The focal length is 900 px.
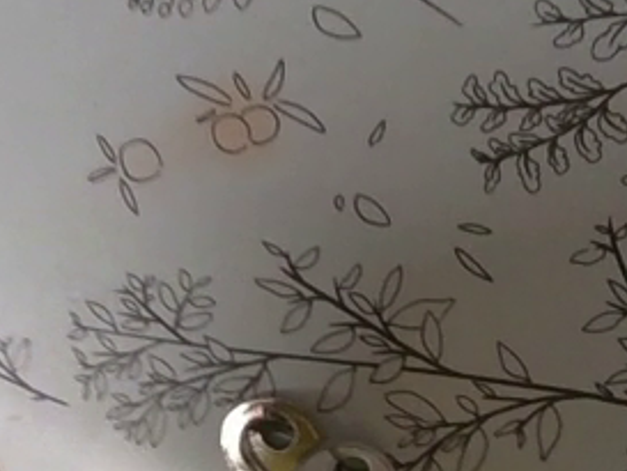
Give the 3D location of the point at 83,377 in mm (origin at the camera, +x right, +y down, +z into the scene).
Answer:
(-32, 20, 122)

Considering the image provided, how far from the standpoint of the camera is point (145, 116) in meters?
0.12

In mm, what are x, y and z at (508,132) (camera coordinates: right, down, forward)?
(23, -12, 111)

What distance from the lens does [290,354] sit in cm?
11.8

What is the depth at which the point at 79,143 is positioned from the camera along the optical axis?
11.8cm

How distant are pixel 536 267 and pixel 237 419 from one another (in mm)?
43

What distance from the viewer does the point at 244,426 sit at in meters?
0.12

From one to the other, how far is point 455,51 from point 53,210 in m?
0.06

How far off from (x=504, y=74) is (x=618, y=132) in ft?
0.05

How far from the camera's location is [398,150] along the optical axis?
113 mm

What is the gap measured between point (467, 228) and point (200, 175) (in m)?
0.03

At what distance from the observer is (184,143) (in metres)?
0.12

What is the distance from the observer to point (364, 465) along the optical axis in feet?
0.39

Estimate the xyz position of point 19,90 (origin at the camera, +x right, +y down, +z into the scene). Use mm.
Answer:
(-40, -20, 118)

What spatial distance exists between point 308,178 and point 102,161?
0.03 meters

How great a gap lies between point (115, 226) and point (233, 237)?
0.053 feet

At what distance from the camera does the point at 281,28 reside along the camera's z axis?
0.11 metres

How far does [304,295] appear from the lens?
0.12 m
